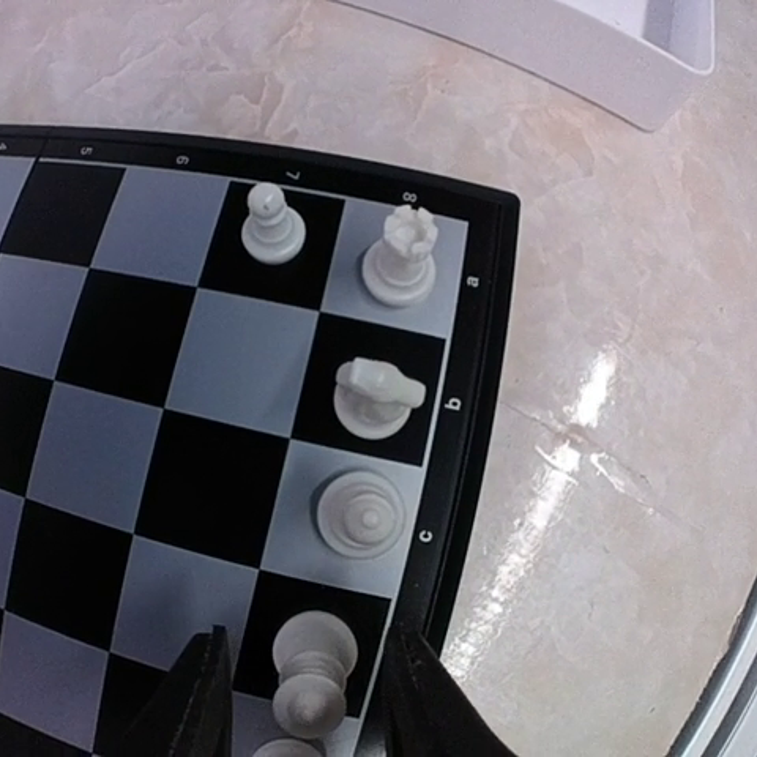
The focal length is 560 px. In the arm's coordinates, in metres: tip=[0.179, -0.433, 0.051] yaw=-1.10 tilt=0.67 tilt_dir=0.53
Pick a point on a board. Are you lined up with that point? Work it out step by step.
Board: pixel (70, 440)
Going straight down, the gripper lands at: (305, 655)
Offset right in the image ≈ -0.059 m
Offset up in the image ≈ 0.045 m
Image right, in the arm's axes = (cos(yaw), sin(yaw)) = (cos(-1.10), sin(-1.10)) = (0.454, -0.891)
Image up, in the arm's axes = (-sin(yaw), cos(yaw)) = (0.891, 0.454)
Move = offset right · image right + offset up · image up = -0.059 · (0.454, -0.891) + 0.045 · (0.891, 0.454) = (0.013, 0.073) m
Goal = tip + move = (0.179, -0.433) + (0.013, 0.073) = (0.192, -0.360) m
Length of the move = √(0.013² + 0.073²) = 0.074 m
Lined up (within 0.02 m)? 0.074 ≥ 0.02, so no
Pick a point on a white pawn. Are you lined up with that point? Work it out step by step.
White pawn: pixel (273, 232)
Going straight down, the gripper lands at: (305, 655)
Offset right in the image ≈ -0.006 m
Offset up in the image ≈ 0.092 m
Image right, in the arm's axes = (cos(yaw), sin(yaw)) = (cos(-1.10), sin(-1.10)) = (0.454, -0.891)
Image up, in the arm's axes = (-sin(yaw), cos(yaw)) = (0.891, 0.454)
Move = offset right · image right + offset up · image up = -0.006 · (0.454, -0.891) + 0.092 · (0.891, 0.454) = (0.079, 0.047) m
Goal = tip + move = (0.179, -0.433) + (0.079, 0.047) = (0.258, -0.386) m
Length of the move = √(0.079² + 0.047²) = 0.092 m
Lined up (within 0.02 m)? 0.092 ≥ 0.02, so no
